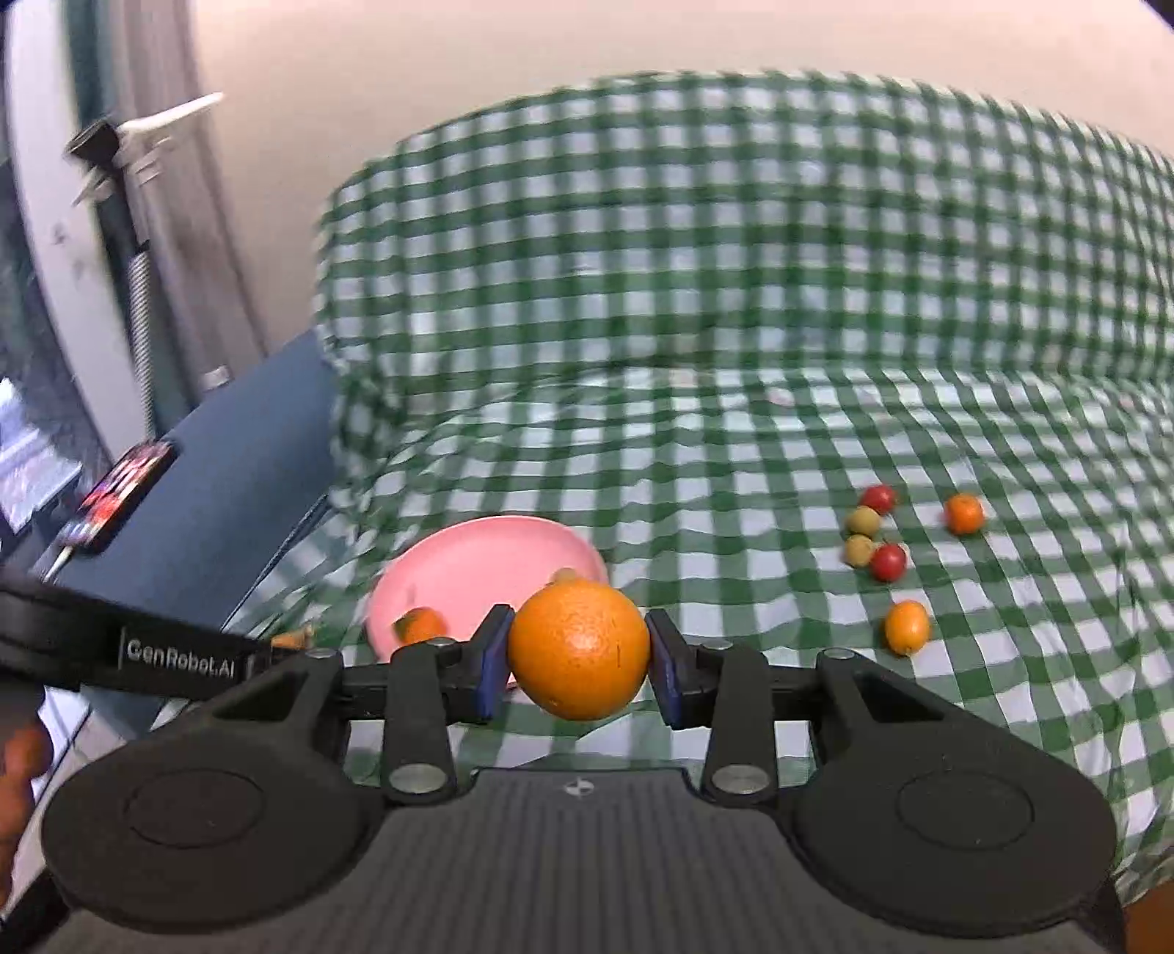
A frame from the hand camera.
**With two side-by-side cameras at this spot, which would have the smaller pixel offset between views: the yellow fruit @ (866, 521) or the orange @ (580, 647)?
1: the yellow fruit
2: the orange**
1

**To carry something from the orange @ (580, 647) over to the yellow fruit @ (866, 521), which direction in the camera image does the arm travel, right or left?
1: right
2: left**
1

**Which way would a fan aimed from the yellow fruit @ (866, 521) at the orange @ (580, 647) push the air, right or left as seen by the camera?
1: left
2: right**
1

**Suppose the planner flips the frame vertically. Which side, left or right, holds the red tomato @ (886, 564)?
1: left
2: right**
2

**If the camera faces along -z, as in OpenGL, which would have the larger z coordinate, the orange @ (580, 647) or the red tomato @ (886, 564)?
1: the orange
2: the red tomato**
1

